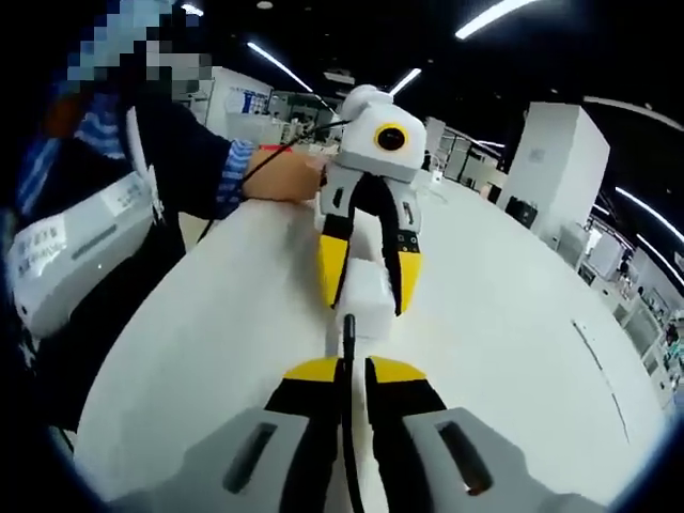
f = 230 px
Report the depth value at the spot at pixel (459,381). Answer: 13.6 centimetres
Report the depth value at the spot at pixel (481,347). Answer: 17.0 centimetres
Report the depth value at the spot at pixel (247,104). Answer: 426.2 centimetres
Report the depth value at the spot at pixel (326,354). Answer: 13.4 centimetres
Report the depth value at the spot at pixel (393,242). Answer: 18.0 centimetres
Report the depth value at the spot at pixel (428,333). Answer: 17.1 centimetres
